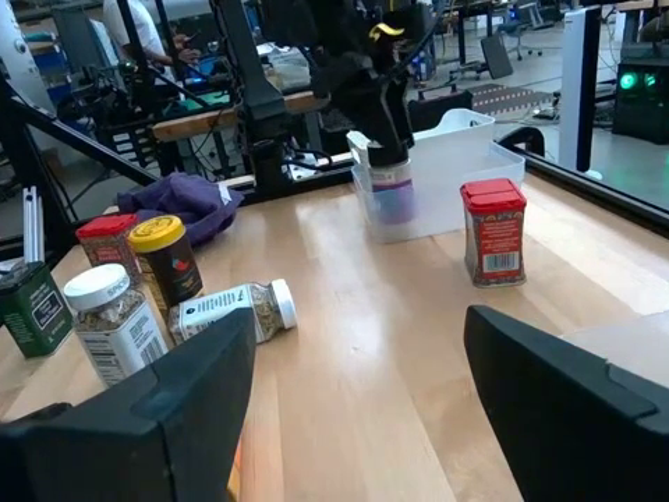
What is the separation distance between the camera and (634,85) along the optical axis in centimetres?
336.3

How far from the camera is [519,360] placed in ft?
0.27

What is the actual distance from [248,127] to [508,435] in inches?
26.39

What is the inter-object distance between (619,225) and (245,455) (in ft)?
1.44

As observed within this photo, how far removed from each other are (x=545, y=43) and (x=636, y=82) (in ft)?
5.29

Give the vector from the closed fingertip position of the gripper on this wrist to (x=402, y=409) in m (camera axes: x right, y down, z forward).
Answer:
(0.040, 0.093, 0.207)

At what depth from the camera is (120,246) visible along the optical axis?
21.00 inches

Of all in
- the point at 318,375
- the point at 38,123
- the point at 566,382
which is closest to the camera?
the point at 566,382

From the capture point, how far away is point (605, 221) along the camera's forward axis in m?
0.50

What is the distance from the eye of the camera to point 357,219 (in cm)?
61.7

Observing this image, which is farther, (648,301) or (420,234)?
(420,234)

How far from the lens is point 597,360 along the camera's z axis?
76mm

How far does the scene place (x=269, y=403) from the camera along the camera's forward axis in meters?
0.34

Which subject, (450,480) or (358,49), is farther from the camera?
(358,49)

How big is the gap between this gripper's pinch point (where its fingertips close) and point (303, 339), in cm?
30.3

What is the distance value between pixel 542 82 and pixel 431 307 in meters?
4.64

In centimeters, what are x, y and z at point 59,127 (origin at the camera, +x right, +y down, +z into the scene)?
(-43.9, -19.6, 69.1)

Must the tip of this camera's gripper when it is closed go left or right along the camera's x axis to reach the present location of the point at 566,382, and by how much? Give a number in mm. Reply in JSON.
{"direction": "right", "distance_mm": 29}

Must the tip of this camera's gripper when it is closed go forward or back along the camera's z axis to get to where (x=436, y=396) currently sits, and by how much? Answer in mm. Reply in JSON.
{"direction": "forward", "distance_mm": 212}

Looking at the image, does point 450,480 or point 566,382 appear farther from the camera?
point 450,480

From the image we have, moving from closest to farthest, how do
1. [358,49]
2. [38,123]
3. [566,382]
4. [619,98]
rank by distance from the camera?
[566,382], [358,49], [38,123], [619,98]

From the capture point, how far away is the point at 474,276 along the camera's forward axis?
0.43 m

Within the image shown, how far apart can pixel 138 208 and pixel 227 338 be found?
2.231 ft

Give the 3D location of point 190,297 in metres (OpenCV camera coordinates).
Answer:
(-0.139, 0.045, 0.426)

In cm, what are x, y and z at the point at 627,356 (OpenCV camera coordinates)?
(20.8, 7.5, 32.5)

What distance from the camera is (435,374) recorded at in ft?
1.12

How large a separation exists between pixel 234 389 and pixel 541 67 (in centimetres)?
524.8
